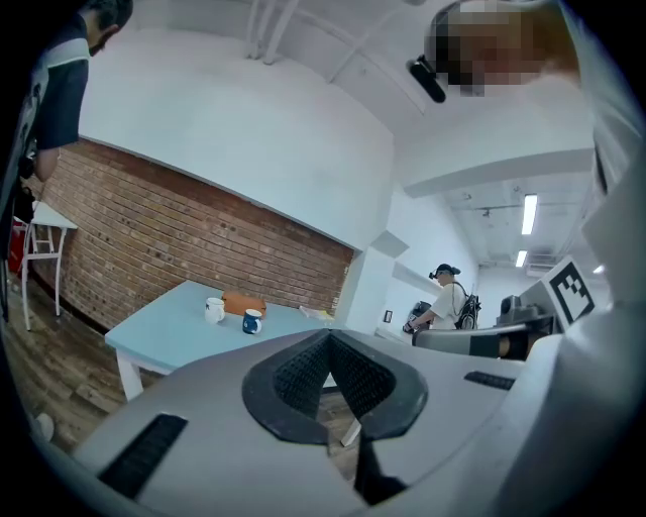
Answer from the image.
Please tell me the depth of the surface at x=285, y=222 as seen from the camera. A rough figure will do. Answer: ~1.2 metres
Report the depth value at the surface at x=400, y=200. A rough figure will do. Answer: ~1.3 metres
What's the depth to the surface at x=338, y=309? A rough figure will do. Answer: ~1.4 metres
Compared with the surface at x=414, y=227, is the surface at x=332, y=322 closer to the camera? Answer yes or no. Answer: yes
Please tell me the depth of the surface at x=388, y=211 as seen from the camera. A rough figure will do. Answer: ~1.2 metres
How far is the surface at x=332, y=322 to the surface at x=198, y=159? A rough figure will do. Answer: ~1.5 metres
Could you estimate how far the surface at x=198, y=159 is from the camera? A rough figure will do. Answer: ~0.7 metres
